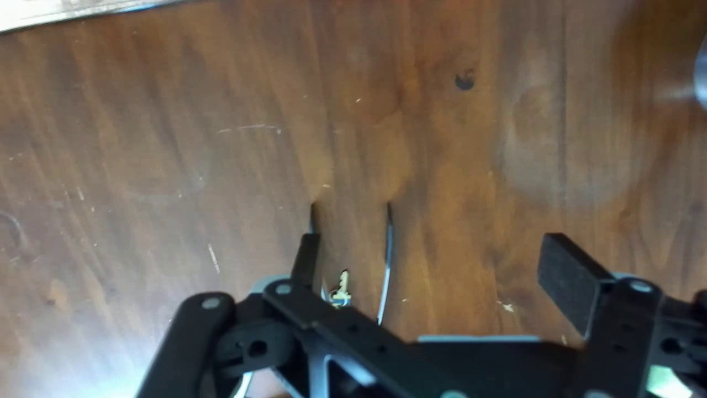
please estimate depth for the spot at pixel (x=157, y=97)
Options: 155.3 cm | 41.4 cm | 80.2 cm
41.4 cm
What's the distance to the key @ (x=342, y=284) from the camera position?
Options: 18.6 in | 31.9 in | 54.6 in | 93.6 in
18.6 in
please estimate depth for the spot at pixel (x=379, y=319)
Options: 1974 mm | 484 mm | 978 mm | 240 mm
484 mm
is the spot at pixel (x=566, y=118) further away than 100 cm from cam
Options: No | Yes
No
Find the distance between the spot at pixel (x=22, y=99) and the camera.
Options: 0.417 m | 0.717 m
0.417 m
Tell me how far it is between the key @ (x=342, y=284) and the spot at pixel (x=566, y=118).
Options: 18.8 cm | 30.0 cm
30.0 cm
